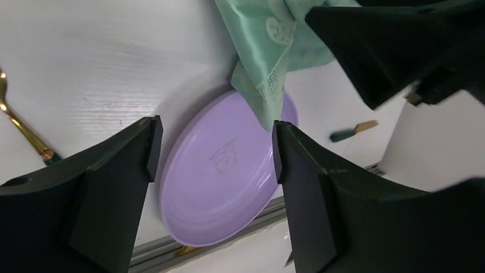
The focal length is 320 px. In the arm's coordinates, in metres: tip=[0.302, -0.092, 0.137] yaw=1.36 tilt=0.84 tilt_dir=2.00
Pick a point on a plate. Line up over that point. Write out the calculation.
Plate: pixel (219, 182)
Going straight down, the gripper lands at: (107, 60)
Gap right in the image ≈ 0.108 m
Gap up in the image ≈ -0.174 m
Image right, in the arm's axes = (cos(yaw), sin(yaw)) = (cos(1.36), sin(1.36)) = (0.209, 0.978)
Image up, in the arm's axes = (-sin(yaw), cos(yaw)) = (-0.978, 0.209)
Move = gap right * image right + gap up * image up = 0.108 * (0.209, 0.978) + (-0.174) * (-0.978, 0.209) = (0.193, 0.069) m
Goal = tip + move = (0.302, -0.092) + (0.193, 0.069) = (0.495, -0.023) m
Length of the move = sqrt(0.193^2 + 0.069^2) = 0.205 m
Lined up before the move (within 0.02 m)? 0.205 >= 0.02, so no
